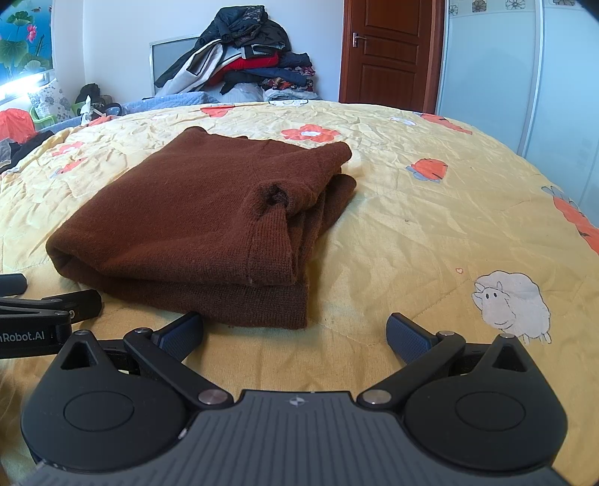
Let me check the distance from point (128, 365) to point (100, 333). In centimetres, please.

approx. 6.6cm

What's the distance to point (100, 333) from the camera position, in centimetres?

approx. 11.9cm

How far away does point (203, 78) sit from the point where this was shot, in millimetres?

approx. 1542mm

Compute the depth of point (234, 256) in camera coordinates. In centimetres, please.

approx. 12.2cm

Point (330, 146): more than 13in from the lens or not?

no

